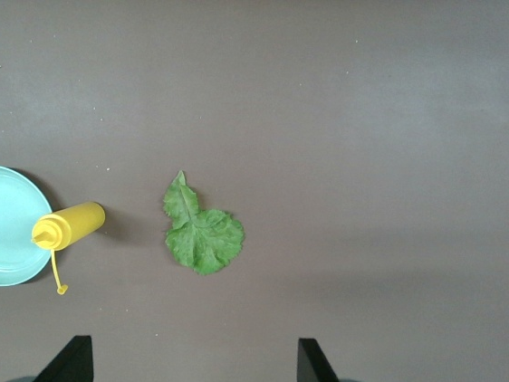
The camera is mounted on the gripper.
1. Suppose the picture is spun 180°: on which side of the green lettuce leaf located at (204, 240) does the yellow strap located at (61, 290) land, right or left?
Right
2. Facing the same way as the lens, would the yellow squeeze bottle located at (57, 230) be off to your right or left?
Left
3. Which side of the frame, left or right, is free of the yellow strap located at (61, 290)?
Right
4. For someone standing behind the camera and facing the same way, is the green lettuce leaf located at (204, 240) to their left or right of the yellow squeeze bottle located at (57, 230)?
Right
